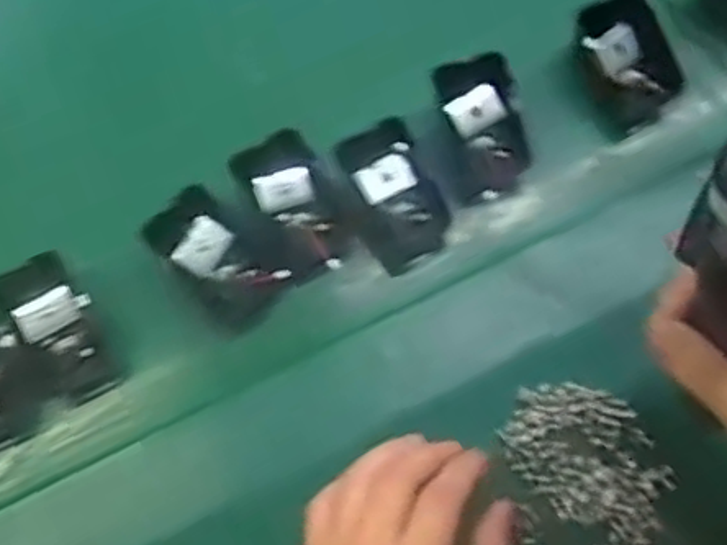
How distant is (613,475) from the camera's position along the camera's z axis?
47.7 centimetres

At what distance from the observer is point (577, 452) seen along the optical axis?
0.480 metres

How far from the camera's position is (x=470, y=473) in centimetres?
44.3

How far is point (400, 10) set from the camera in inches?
32.99

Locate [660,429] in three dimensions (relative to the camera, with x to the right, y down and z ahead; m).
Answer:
(0.149, 0.079, 0.472)

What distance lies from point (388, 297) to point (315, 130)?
1.508 ft

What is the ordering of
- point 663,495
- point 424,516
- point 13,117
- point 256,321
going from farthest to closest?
point 13,117 → point 256,321 → point 663,495 → point 424,516

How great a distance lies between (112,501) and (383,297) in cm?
19.1

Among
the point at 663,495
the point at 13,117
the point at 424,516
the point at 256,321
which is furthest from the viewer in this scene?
the point at 13,117

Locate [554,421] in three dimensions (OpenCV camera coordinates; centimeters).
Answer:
(9.8, 7.6, 48.3)

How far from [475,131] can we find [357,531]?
226 millimetres

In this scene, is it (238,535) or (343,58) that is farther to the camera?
(343,58)

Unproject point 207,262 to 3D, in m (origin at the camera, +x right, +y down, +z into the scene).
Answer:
(-0.083, -0.005, 0.501)

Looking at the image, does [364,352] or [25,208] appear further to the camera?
[25,208]

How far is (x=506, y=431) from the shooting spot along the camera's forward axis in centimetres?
48.8

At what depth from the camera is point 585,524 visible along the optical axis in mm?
472

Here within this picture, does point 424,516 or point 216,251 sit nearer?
point 424,516

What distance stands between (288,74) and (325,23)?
6.9 centimetres

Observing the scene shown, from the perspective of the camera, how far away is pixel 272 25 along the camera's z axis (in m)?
0.913

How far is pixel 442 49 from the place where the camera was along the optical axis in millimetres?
821

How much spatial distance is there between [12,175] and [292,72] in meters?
0.281

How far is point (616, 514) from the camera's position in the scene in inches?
18.60

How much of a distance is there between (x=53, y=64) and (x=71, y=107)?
0.044 metres
